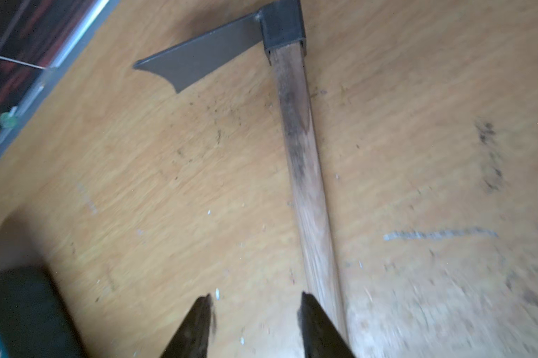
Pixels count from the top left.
Cutting the photo along a vertical line between the grey speckled blade at 185,63 and the wooden handle at 288,55, which half, right or left, would the grey speckled blade at 185,63 end up in? Left.
Measuring how far the grey speckled blade at 185,63 is from the wooden handle at 288,55, with the tape's end hooked on the wooden handle at 288,55, which way does the tape run across the photo: left or right? Left.
